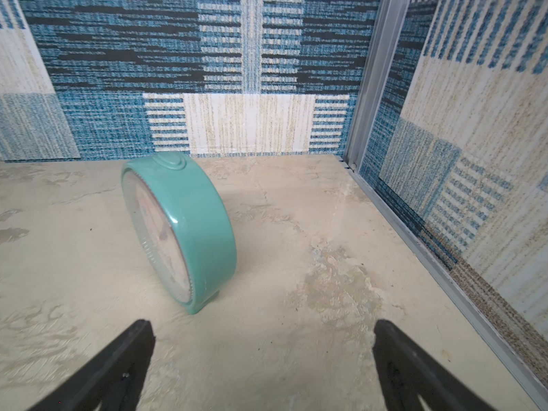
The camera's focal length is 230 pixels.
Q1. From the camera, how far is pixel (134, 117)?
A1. about 16.6 in

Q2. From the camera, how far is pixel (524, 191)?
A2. about 9.5 in

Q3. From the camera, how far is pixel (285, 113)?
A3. about 18.5 in

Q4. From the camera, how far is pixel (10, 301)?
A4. about 8.1 in

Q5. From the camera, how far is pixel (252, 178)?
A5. about 16.2 in

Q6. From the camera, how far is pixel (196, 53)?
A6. about 15.4 in

